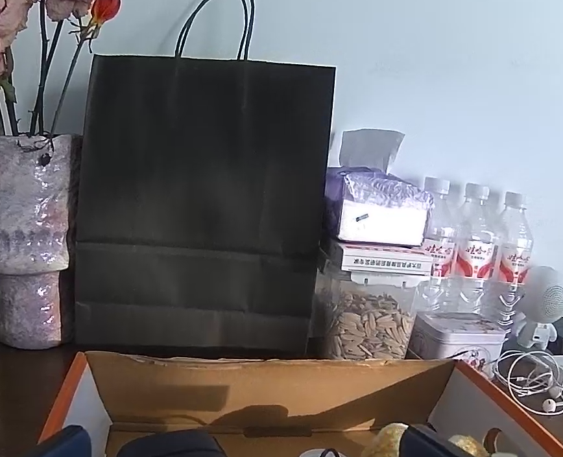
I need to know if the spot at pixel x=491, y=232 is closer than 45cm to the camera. no
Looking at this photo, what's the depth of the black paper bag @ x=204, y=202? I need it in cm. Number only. 48.9
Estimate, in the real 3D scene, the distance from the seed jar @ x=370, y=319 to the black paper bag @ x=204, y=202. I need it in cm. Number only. 21.5
